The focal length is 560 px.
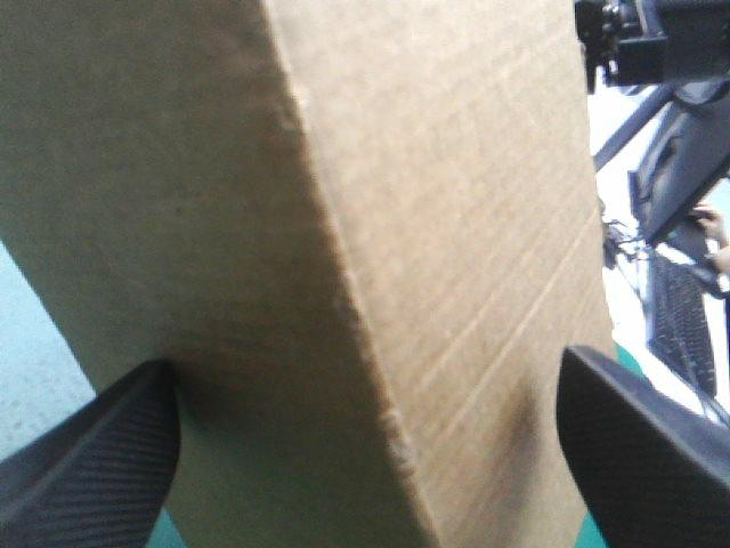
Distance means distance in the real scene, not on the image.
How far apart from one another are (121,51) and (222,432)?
0.252ft

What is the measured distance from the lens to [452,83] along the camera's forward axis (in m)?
0.10

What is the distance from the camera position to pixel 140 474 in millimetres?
101

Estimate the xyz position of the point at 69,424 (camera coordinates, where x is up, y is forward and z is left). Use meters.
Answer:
(-0.028, 0.090, 0.046)

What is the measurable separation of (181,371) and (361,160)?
0.07m

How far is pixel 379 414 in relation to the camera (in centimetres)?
8.6

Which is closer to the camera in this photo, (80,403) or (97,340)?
(97,340)

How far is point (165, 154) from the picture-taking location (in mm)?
88

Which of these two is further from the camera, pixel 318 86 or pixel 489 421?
pixel 489 421

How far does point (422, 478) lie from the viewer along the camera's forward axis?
3.64 inches

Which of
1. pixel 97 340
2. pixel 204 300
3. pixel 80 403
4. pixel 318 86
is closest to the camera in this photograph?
pixel 318 86

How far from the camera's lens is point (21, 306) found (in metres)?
0.43

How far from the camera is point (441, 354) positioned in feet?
0.32

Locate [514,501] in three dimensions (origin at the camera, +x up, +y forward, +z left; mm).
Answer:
(-56, 124, -34)

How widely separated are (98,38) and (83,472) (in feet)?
0.21

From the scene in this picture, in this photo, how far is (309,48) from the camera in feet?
0.24

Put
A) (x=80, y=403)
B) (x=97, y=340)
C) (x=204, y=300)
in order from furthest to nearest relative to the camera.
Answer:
(x=80, y=403) → (x=97, y=340) → (x=204, y=300)

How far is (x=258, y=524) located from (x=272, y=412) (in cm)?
4.3

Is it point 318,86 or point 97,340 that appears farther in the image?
point 97,340

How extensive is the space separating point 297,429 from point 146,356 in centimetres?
4.4

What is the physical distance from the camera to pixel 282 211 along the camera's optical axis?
0.08 m

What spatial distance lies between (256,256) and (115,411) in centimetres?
3.6

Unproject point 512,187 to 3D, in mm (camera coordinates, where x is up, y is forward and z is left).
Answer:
(13, 126, -34)
